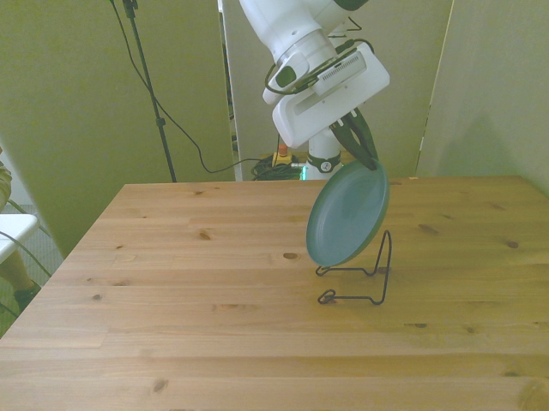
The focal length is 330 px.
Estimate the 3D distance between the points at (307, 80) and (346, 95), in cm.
6.5
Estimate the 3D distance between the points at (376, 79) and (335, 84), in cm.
6.7
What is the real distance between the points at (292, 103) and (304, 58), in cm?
6.4
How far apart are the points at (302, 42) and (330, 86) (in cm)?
7.8
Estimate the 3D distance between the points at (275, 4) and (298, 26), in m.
0.043
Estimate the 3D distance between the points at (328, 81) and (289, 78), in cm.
6.8
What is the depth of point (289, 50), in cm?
48.2
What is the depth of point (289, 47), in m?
0.493
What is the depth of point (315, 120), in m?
0.508
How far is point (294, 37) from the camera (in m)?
0.476
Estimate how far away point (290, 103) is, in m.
0.499
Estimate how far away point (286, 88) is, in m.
0.487
